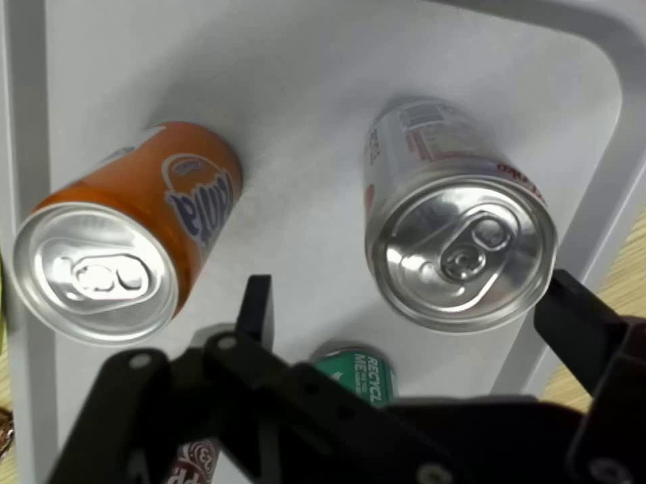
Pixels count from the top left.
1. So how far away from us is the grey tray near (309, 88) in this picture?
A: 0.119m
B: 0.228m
B: 0.228m
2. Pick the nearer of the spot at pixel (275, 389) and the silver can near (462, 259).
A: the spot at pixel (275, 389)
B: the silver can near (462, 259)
A: the spot at pixel (275, 389)
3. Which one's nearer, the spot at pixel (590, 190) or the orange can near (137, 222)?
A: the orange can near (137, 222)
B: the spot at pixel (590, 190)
A: the orange can near (137, 222)
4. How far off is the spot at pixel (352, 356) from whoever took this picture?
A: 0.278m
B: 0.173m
A: 0.278m
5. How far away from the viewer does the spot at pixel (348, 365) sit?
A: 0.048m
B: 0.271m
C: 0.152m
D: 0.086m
B: 0.271m
